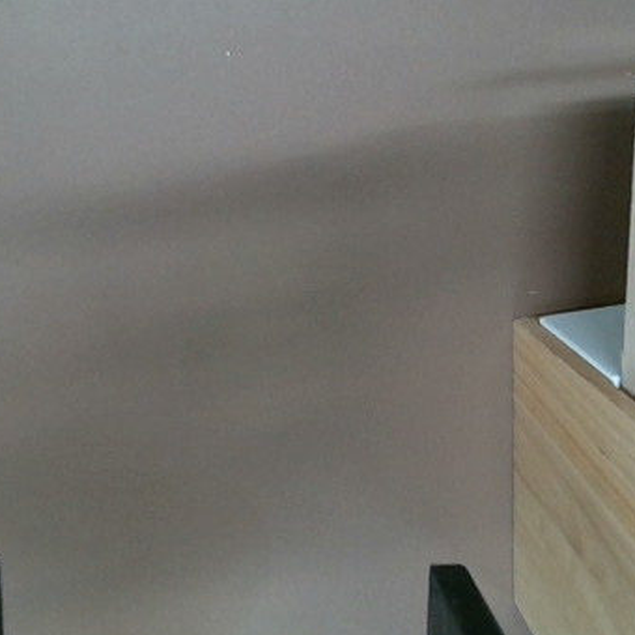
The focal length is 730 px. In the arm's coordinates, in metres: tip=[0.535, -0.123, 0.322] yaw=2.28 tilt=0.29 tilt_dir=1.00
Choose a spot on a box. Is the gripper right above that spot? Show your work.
Box: at (630, 540)
Going straight down, the gripper lands at: (202, 216)
Error right in the picture ≈ 0.226 m
Error up in the picture ≈ -0.148 m
Picture right, in the arm's axes = (cos(yaw), sin(yaw)) = (cos(2.28), sin(2.28)) = (-0.651, 0.759)
Picture up, in the arm's axes = (-sin(yaw), cos(yaw)) = (-0.759, -0.651)
Move = error right × picture right + error up × picture up = 0.226 × (-0.651, 0.759) + (-0.148) × (-0.759, -0.651) = (-0.035, 0.268) m
Target = tip + move = (0.535, -0.123) + (-0.035, 0.268) = (0.500, 0.145) m
Distance to move = √((-0.035)² + 0.268²) = 0.270 m
Lined up (within 0.02 m)? 0.270 ≥ 0.02, so no
